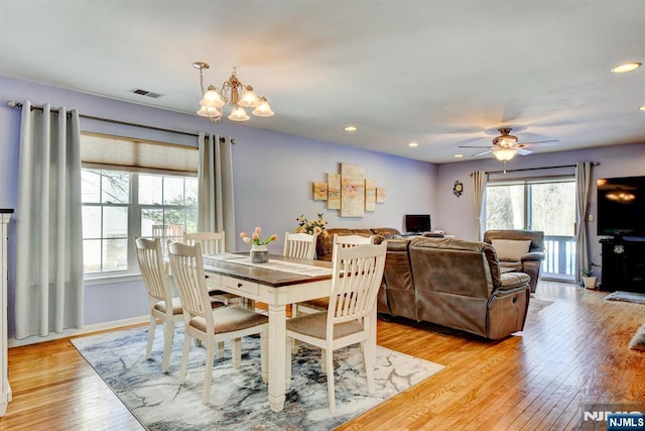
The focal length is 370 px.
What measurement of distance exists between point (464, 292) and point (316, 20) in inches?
108

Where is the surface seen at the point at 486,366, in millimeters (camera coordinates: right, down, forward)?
(1326, 1224, 3027)

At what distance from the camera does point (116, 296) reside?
408 cm

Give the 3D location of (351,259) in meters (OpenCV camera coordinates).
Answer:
(0.18, 0.27, 2.30)

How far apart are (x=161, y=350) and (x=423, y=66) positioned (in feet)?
11.0

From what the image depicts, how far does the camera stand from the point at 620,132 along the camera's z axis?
18.2ft

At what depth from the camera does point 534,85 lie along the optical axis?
353cm

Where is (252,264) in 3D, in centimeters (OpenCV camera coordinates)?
(-57, 40, 305)

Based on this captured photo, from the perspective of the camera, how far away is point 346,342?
95.0 inches

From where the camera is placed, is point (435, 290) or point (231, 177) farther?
point (231, 177)

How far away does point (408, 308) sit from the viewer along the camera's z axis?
13.5 feet

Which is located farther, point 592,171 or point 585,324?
point 592,171

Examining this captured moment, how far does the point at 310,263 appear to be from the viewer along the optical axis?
317 centimetres

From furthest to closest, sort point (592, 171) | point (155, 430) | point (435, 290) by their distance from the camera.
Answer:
1. point (592, 171)
2. point (435, 290)
3. point (155, 430)

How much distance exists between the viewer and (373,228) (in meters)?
7.20

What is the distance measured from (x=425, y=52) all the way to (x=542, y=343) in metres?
2.91

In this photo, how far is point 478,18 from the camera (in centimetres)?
235

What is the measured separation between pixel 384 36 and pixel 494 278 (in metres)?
2.32

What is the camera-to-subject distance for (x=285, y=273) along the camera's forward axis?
2.63m

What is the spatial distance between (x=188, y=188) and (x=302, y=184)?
1.85m

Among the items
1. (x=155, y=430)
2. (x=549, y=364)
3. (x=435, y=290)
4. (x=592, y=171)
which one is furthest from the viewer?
(x=592, y=171)

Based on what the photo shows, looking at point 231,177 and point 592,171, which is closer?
point 231,177

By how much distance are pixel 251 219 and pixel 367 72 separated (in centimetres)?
276
